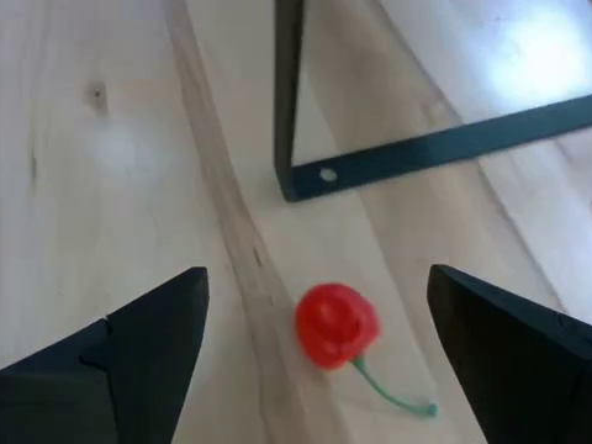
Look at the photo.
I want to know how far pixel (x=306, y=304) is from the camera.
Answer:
about 124 mm
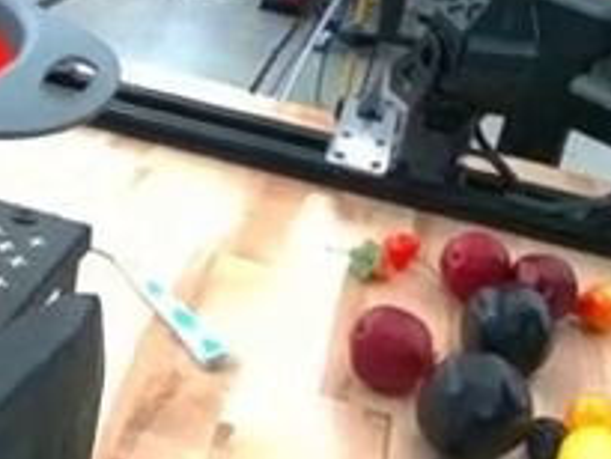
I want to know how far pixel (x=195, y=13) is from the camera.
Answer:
about 3336 mm
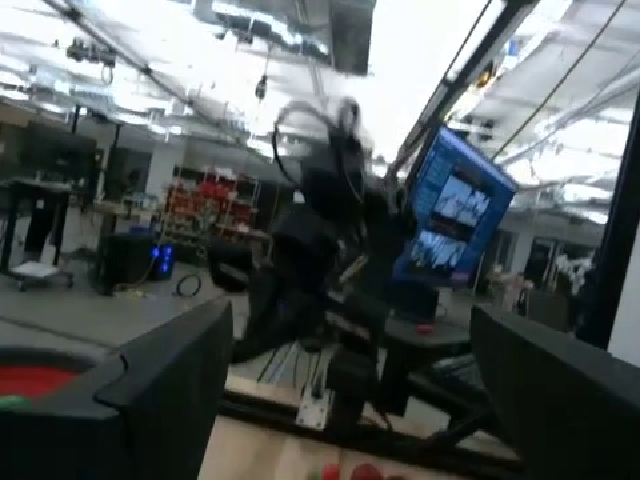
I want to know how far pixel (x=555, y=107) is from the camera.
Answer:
about 4087 mm
